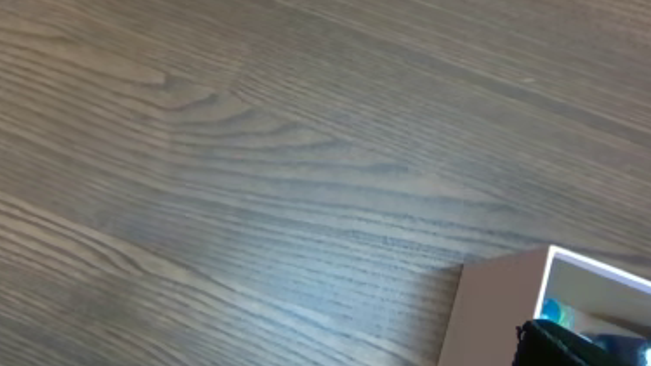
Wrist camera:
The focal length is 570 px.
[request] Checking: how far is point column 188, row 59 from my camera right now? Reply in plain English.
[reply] Point column 188, row 59 sits about 40.3 cm away.
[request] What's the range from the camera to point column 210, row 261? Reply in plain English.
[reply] Approximately 37.3 cm.
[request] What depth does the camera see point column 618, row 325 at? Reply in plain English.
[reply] Roughly 41.7 cm from the viewpoint.
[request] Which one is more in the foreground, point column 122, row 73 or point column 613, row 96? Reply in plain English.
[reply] Should be point column 122, row 73.
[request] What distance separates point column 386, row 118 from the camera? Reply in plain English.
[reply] It's 42.3 cm away.
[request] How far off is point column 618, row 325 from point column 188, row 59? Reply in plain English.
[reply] I get 34.9 cm.
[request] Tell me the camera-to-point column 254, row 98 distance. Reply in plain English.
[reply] Its depth is about 40.6 cm.
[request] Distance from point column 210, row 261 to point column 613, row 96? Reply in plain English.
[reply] Roughly 33.3 cm.
